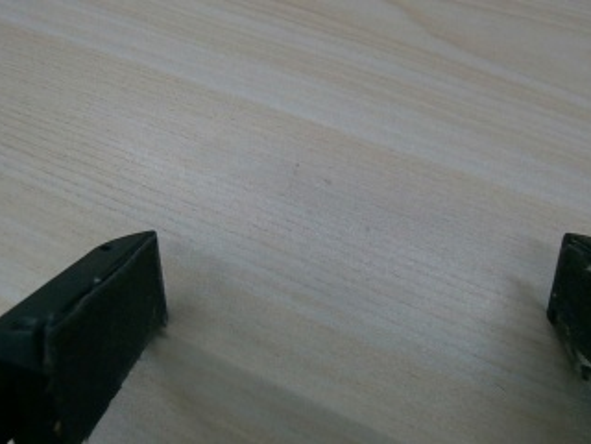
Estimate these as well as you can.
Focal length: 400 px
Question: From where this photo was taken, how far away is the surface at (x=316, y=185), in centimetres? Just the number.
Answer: 11.5

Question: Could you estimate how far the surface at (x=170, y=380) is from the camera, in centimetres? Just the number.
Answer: 9.4

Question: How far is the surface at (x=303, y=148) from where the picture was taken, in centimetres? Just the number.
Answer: 12.1

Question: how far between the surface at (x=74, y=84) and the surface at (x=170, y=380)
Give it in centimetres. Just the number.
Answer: 10.3

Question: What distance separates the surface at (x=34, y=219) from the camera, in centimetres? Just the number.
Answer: 11.5

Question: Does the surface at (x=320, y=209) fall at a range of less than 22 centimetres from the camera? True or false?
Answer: true

